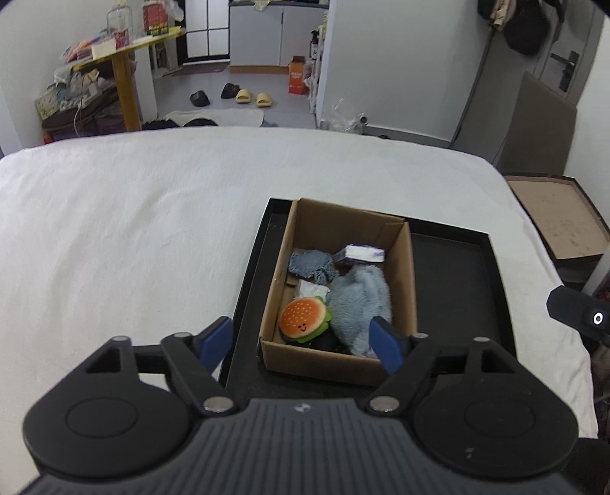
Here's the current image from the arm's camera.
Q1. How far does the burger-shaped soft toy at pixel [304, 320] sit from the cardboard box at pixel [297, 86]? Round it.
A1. Around 206 centimetres, point to point.

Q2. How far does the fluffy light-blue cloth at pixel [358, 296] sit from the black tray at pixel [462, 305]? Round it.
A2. Around 22 centimetres, point to point.

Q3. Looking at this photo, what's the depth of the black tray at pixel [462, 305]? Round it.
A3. About 39 centimetres from the camera.

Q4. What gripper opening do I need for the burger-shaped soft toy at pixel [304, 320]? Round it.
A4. Looks like 6 centimetres.

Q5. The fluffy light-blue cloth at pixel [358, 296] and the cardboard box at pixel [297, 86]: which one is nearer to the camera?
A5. The fluffy light-blue cloth is nearer.

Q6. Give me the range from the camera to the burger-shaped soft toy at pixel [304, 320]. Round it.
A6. Estimated at 31 centimetres.

